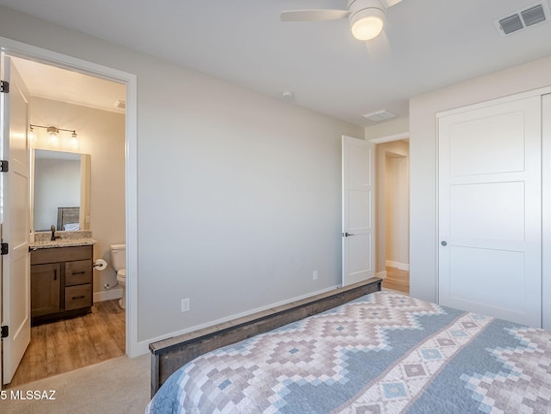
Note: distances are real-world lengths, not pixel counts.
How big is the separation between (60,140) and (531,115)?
16.4 feet

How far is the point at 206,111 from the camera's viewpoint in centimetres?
272

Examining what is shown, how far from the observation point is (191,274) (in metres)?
2.61

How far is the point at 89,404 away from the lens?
1.74 m

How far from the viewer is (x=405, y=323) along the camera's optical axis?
58.8 inches

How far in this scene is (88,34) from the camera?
2113mm

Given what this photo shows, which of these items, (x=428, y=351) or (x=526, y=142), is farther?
(x=526, y=142)

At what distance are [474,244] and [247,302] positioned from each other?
235 centimetres

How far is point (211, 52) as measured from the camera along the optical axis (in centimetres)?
234

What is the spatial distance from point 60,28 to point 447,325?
10.2 feet

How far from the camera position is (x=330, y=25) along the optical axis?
76.7 inches

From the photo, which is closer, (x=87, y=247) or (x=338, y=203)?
(x=87, y=247)

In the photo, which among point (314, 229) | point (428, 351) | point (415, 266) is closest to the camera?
point (428, 351)

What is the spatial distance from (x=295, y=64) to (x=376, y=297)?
2030 millimetres

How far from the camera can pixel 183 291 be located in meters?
2.57

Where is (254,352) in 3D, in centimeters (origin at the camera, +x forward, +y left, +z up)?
(118, 9, -61)

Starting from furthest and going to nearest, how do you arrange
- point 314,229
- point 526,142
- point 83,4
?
point 314,229 → point 526,142 → point 83,4

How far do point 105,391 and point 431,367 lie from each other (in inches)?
77.9

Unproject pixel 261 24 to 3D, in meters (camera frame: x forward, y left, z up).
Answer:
(1.96, 0.09, 1.26)

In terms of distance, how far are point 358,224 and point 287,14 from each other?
301cm

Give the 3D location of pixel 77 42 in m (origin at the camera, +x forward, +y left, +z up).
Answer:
(2.08, 1.43, 1.20)

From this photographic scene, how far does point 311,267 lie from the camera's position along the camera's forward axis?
143 inches

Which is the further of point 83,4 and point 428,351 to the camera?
point 83,4
